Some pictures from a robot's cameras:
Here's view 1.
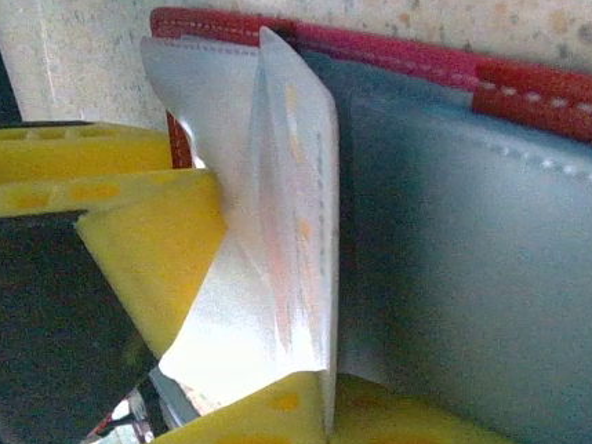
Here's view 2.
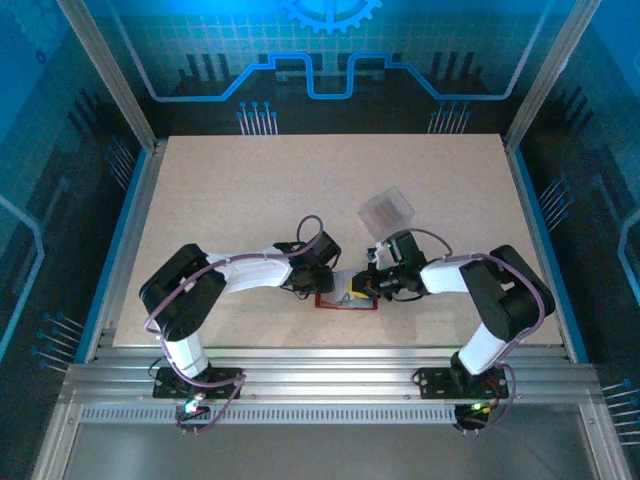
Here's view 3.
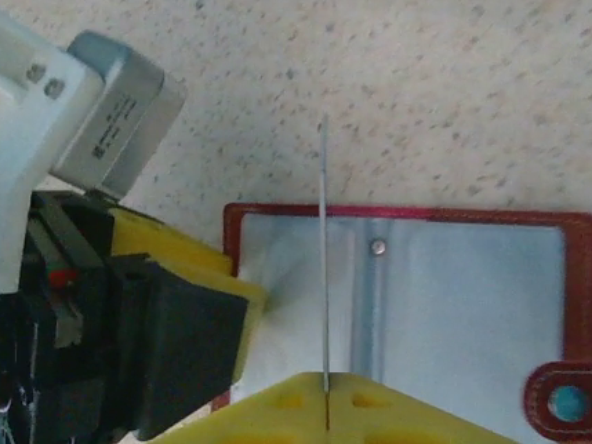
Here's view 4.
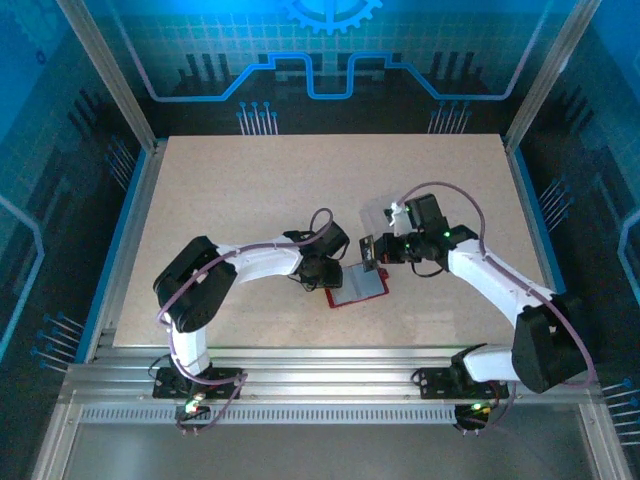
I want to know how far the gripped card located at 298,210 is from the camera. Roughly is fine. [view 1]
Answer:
9 cm
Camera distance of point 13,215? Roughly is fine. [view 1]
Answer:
10 cm
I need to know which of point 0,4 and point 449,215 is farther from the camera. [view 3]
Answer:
point 0,4
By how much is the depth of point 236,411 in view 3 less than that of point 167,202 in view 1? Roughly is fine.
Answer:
4 cm
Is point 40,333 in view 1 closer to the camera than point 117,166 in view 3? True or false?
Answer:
true
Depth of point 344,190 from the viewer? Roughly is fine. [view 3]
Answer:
22 cm
